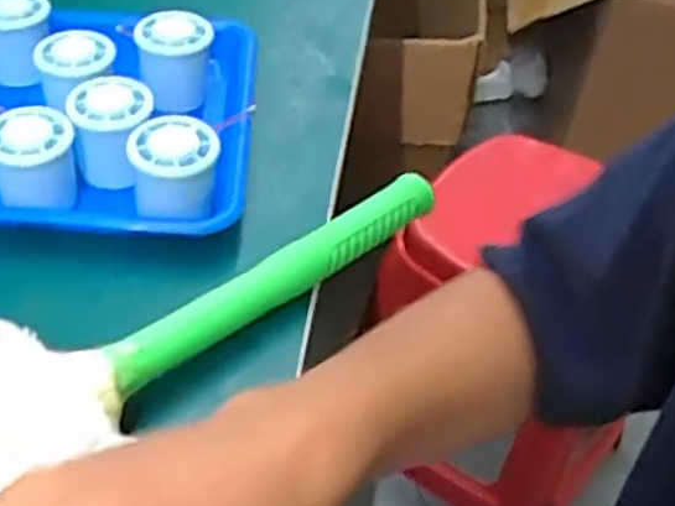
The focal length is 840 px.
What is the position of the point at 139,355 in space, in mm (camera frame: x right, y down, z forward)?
(-102, 53, 422)

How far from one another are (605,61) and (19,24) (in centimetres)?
115.3

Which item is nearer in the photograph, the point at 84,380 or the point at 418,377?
the point at 418,377

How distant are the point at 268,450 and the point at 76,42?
1.358ft

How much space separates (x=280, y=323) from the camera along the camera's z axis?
0.499m

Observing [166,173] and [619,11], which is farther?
[619,11]

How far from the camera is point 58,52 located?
574 mm

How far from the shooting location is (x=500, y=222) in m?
1.112

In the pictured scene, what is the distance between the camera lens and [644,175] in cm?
37.7

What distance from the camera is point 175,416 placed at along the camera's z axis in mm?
452

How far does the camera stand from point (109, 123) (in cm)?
52.5

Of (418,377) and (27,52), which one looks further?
(27,52)

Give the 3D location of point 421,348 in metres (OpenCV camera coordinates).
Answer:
(0.034, 0.040, 0.366)

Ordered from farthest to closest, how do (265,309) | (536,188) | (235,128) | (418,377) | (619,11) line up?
1. (619,11)
2. (536,188)
3. (235,128)
4. (265,309)
5. (418,377)

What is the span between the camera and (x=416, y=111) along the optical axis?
4.369 ft

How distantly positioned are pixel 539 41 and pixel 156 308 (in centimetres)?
134.0

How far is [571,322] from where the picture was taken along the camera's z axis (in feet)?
1.257

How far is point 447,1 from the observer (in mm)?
1635

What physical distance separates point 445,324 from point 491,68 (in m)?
1.541

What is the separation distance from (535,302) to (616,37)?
4.043ft

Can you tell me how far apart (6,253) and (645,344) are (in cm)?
36.6

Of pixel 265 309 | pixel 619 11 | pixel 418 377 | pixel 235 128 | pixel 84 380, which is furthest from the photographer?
pixel 619 11

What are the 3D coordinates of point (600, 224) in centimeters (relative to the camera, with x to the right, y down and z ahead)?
(11.0, -1.2, 38.9)
